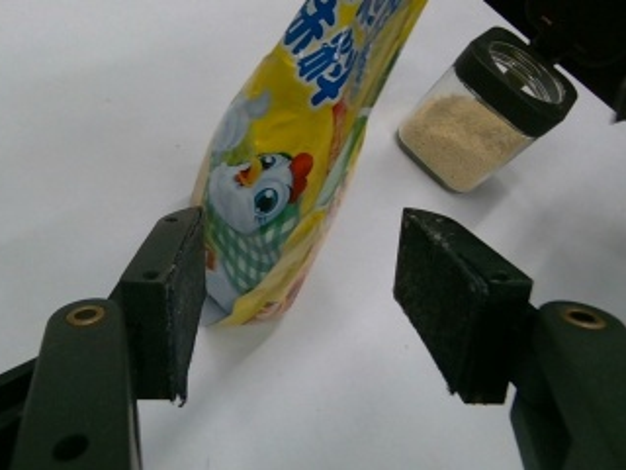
the move from the jar located at (499, 96) to the dark lid located at (486, 69) in camera left/right, up/down, forward/back?
9 millimeters left, 16 millimeters up, 2 millimeters back.
Is the jar under 130 millimeters across?
Yes.
